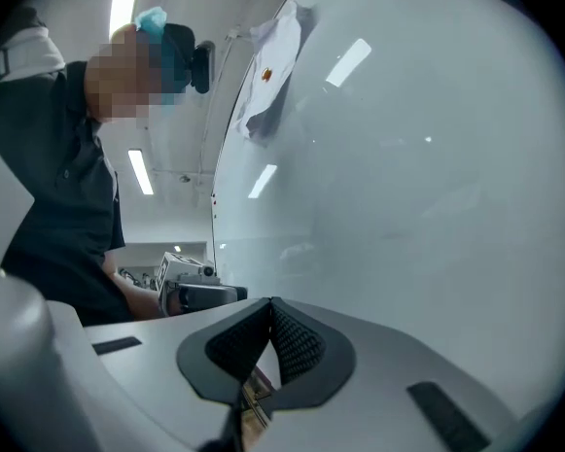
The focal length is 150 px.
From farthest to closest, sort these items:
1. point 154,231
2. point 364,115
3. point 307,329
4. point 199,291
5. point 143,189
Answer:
point 154,231, point 143,189, point 199,291, point 364,115, point 307,329

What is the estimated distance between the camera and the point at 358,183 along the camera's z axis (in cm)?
11.0

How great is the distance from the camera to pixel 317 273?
15.2 centimetres

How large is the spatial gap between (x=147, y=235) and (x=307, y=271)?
398.1 cm

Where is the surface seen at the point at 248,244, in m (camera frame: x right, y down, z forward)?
(-0.080, 0.044, 0.338)

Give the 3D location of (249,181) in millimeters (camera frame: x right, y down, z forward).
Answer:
(-75, -102, 321)

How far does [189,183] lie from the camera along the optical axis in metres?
2.466

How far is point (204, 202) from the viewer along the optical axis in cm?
318.1

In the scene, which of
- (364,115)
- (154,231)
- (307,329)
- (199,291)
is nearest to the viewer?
(307,329)

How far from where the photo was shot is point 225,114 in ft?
4.907

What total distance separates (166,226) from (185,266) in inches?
146.06

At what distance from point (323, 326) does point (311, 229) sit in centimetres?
10.3

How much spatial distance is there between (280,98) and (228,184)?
15.09 inches

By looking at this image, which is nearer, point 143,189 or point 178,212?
point 143,189

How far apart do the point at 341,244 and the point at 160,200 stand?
3.832m

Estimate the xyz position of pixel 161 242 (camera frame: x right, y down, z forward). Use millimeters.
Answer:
(-2783, 383, 2788)

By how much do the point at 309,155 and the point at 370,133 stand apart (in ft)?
0.236

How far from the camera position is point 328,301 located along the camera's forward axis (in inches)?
5.42

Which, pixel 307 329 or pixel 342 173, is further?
pixel 342 173

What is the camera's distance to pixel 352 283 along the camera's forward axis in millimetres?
115

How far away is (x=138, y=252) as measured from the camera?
2932 mm

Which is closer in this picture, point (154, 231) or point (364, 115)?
point (364, 115)

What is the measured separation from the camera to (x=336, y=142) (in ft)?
0.404
